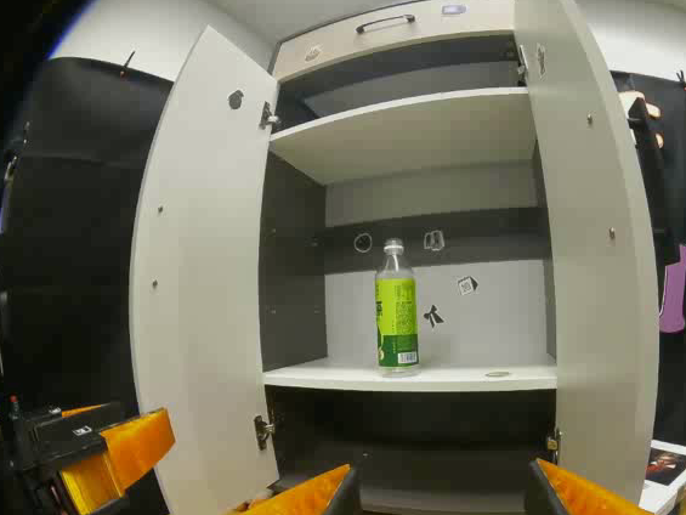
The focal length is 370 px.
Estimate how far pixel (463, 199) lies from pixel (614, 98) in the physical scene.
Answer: 58.8 centimetres.
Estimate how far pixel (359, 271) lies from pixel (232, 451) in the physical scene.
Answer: 51.4 centimetres.
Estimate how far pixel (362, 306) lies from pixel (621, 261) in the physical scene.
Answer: 67.1 centimetres.
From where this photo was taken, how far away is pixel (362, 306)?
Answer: 82.6 centimetres.
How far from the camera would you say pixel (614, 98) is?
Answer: 16.8 centimetres.
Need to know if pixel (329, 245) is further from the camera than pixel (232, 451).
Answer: Yes.
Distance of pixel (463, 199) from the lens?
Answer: 74.9 centimetres.
